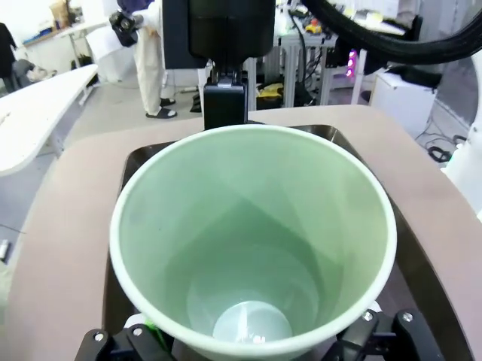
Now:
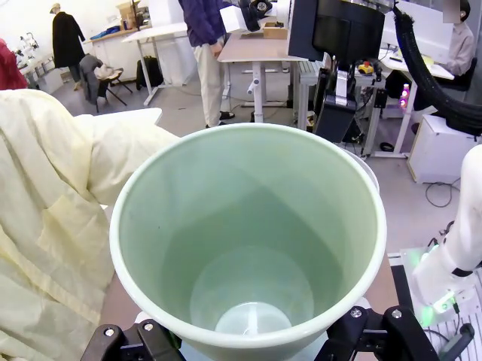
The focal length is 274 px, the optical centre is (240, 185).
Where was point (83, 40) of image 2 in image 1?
[15, 47]
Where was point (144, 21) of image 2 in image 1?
[77, 19]
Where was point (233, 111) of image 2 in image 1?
[174, 97]
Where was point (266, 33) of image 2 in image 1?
hidden
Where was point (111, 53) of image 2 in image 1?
[44, 54]
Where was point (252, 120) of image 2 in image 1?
[196, 104]
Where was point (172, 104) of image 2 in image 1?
[108, 99]
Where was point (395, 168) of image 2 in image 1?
hidden
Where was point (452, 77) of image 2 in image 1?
[401, 32]
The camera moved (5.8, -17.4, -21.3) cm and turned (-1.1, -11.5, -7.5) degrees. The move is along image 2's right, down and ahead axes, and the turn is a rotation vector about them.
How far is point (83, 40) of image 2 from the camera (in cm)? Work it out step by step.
Match in image 1: (15, 47)
Lens distortion: too large to triangulate
Estimated depth ≈ 377.2 cm
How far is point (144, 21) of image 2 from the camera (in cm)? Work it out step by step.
Match in image 1: (77, 19)
Lens distortion: too large to triangulate
Estimated depth ≈ 315.6 cm
